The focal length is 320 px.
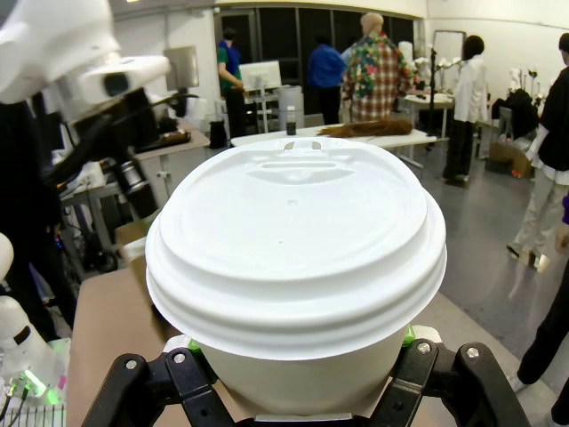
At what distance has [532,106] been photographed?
10.656 ft

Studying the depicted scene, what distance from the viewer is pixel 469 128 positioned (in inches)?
120.08

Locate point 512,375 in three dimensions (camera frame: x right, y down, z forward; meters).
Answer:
(1.158, 0.793, 1.217)

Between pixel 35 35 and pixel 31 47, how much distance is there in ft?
0.045

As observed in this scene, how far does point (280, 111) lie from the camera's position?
497.9 cm

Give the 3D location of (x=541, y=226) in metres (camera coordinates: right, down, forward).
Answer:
(1.918, 0.047, 1.878)

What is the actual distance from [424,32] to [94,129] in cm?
769.4

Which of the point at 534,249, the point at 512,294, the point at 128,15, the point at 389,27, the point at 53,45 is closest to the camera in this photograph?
the point at 53,45

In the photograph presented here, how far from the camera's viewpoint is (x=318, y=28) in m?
5.976

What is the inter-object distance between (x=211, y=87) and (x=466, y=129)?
180.68 inches

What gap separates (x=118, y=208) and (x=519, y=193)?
4177mm

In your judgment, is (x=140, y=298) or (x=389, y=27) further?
(x=389, y=27)

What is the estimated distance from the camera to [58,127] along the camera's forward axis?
219.5cm

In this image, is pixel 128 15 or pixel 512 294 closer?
pixel 512 294

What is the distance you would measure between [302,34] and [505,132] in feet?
14.420

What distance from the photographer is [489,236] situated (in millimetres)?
2446

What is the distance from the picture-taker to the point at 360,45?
211.4 cm

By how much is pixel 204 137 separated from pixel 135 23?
14.991ft

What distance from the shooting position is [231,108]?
4.297m

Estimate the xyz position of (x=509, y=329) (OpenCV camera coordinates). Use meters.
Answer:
(1.352, 0.659, 1.538)

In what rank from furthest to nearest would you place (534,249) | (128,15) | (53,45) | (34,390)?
(128,15), (534,249), (34,390), (53,45)

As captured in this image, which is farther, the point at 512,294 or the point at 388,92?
the point at 388,92

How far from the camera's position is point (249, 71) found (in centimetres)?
451.2
